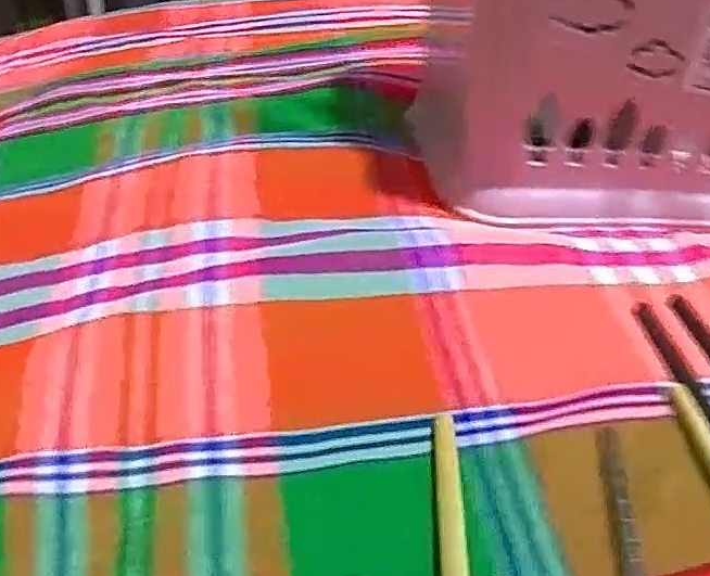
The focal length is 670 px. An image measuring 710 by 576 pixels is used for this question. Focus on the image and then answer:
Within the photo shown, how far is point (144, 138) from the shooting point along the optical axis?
0.850 feet

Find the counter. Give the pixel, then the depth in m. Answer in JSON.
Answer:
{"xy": [15, 381], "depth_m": 0.161}

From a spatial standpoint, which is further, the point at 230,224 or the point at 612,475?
the point at 230,224

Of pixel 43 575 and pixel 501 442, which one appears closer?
pixel 43 575

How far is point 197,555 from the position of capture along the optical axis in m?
0.126

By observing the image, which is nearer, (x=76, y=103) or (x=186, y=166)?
(x=186, y=166)

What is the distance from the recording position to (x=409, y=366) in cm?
16.7

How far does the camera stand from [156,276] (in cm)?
19.2

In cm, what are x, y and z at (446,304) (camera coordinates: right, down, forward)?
(2.5, 0.4, 18.6)

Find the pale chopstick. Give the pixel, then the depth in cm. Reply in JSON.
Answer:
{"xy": [452, 511], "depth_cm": 13.3}

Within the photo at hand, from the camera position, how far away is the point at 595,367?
0.168m

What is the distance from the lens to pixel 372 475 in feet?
0.468

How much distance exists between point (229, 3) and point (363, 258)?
0.363 metres

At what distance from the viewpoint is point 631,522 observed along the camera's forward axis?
13.1 centimetres

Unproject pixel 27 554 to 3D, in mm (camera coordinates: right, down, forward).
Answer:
(-72, 53, 124)

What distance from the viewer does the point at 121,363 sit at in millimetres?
165

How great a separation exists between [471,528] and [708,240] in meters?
0.154

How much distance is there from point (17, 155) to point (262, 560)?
0.216m
